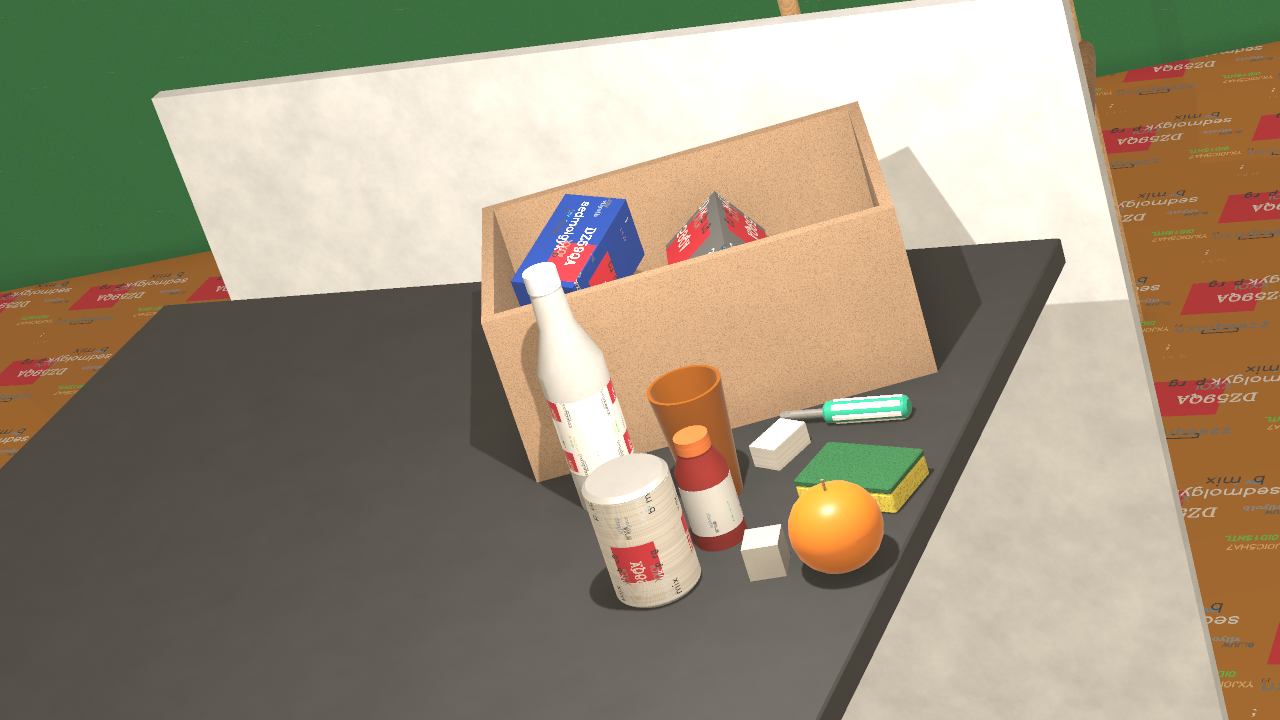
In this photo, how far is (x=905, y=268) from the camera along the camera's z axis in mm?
2356

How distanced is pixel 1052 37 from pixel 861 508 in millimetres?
691

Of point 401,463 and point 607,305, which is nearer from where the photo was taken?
point 607,305

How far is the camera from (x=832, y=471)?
7.382 ft

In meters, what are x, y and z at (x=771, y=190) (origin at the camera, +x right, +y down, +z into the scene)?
(0.128, -0.165, 2.586)

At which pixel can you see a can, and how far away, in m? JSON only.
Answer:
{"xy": [641, 530], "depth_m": 2.152}

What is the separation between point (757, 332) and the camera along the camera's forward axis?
237.7 cm

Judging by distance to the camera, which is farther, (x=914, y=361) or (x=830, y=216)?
(x=830, y=216)

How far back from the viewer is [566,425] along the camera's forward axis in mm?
2312

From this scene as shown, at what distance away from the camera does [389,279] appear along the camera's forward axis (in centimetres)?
308.4

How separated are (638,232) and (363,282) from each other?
0.60 m

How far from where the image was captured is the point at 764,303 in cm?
236.4

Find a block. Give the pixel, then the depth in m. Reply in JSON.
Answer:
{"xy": [765, 552], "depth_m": 2.167}

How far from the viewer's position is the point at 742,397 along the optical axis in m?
2.40

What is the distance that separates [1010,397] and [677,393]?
65.3 centimetres

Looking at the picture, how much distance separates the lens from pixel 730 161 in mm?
2570

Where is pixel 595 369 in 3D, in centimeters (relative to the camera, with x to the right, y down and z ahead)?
(-3.9, 0.8, 229.4)

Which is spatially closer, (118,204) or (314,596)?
(314,596)

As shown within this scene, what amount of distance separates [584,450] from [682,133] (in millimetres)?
607
